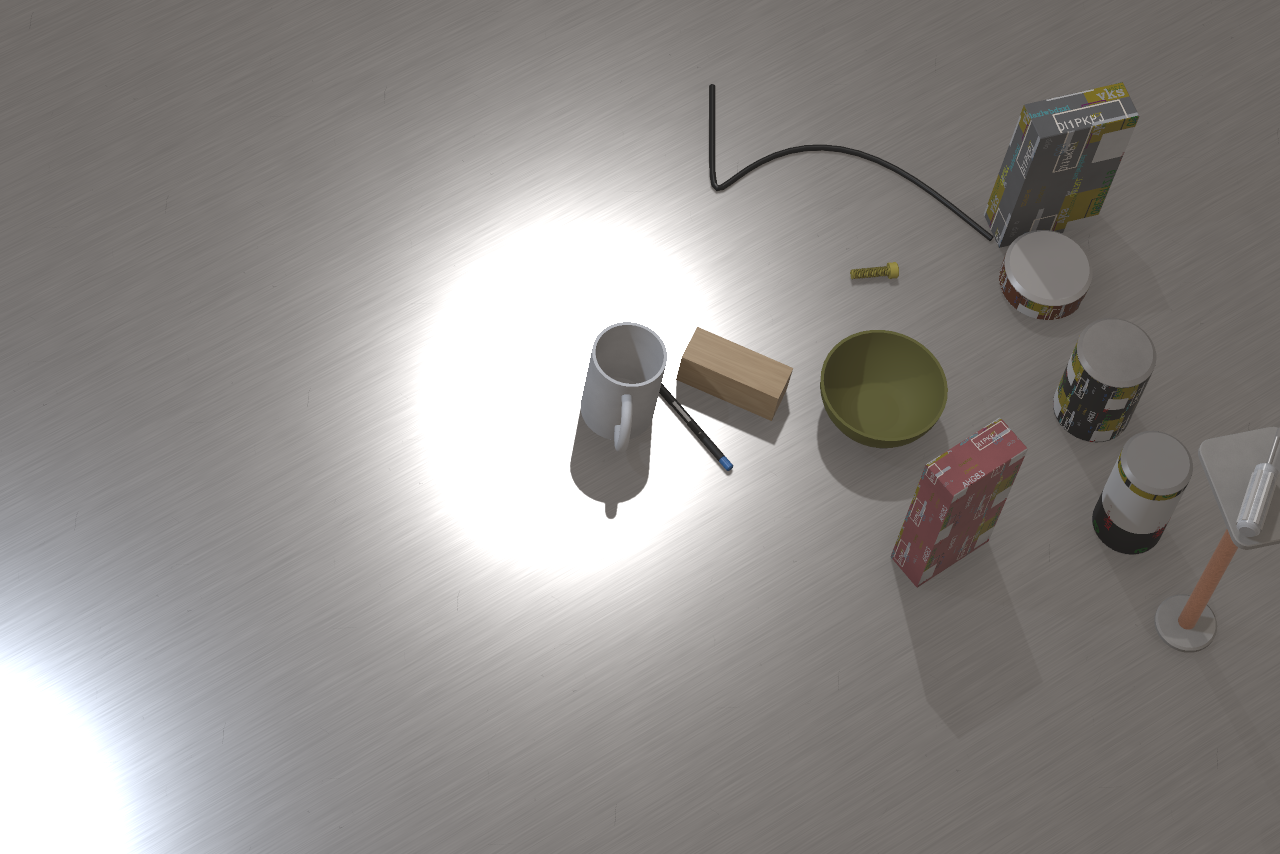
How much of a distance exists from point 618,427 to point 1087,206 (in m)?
0.52

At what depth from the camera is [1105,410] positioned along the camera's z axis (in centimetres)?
339.9

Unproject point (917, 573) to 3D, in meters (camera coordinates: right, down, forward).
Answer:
(0.250, 0.132, 3.338)

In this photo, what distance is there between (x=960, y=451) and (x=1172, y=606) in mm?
285

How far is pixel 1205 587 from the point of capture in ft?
10.79

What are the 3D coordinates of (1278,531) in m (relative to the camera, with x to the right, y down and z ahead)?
(0.538, 0.088, 3.122)

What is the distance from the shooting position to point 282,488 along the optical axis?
10.913 ft

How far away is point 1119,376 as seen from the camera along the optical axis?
3.36 metres

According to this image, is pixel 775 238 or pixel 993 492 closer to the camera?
pixel 993 492

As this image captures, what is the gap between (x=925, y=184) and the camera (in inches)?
140.59

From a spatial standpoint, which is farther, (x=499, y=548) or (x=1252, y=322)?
(x=1252, y=322)

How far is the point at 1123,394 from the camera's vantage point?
3.38 m

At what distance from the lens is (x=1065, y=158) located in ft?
11.29

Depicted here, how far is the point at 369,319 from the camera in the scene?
342.6cm

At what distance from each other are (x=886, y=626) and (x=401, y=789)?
0.47 metres

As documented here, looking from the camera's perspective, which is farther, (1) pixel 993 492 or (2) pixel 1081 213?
(2) pixel 1081 213

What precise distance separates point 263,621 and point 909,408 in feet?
2.10
